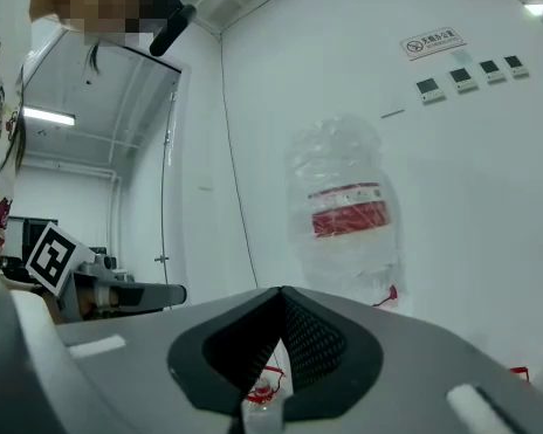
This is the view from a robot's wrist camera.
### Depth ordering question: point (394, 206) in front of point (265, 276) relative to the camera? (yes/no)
yes

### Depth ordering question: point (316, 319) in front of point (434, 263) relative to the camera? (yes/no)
yes

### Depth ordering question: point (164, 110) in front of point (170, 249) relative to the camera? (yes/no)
no

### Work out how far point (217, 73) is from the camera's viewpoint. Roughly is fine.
Approximately 118 cm.

